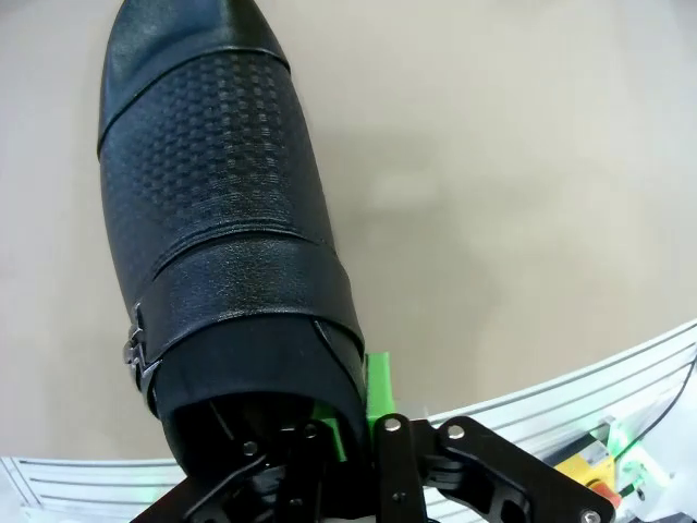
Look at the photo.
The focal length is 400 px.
estimated depth of pixel (619, 51) - 171mm
nearer of pixel (382, 122) and pixel (562, 487) - Pixel (562, 487)
camera depth of pixel (263, 352) - 91mm
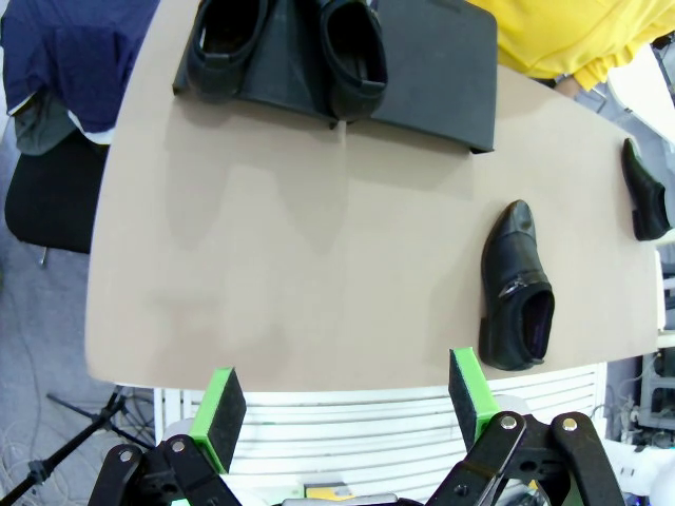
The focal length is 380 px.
estimated depth of pixel (268, 326) - 459mm
nearer of pixel (618, 323) and pixel (496, 413) - Pixel (496, 413)
camera depth of pixel (208, 97) - 379mm
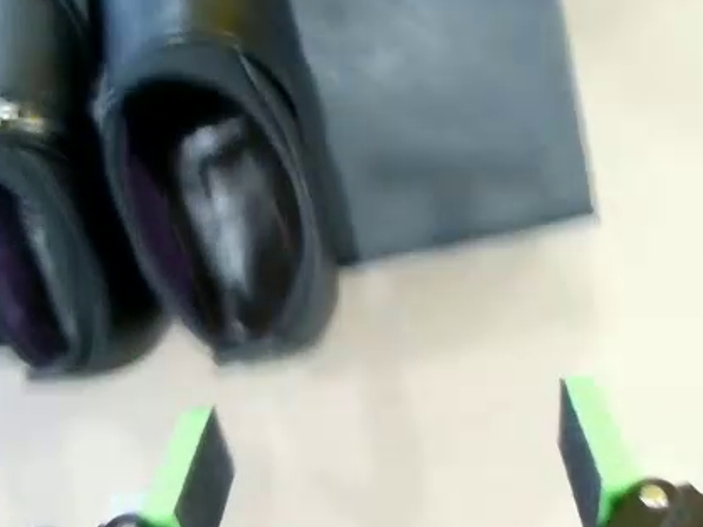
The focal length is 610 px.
estimated depth of pixel (336, 205) - 293mm
nearer of pixel (185, 269) and pixel (559, 255) - Pixel (185, 269)
camera depth of pixel (269, 49) - 217mm
